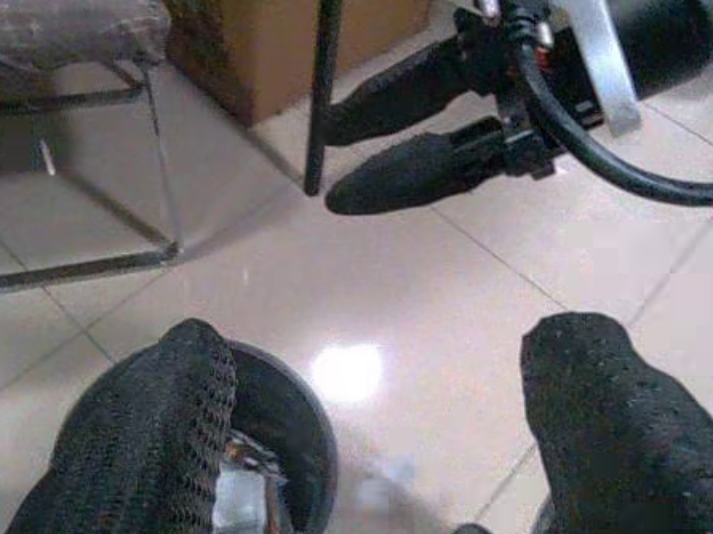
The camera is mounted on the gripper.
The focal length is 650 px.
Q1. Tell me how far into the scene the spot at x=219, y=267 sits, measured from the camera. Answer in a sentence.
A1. The camera is 36.1 inches from the spot at x=219, y=267.

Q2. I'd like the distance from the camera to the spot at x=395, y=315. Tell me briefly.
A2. Depth: 36.2 inches.

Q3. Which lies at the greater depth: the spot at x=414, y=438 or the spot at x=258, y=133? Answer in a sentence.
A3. The spot at x=258, y=133 sits farther back.

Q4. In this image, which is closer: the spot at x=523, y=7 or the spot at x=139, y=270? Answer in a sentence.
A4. The spot at x=523, y=7 is in front.

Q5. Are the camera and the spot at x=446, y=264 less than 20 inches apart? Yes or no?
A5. No.

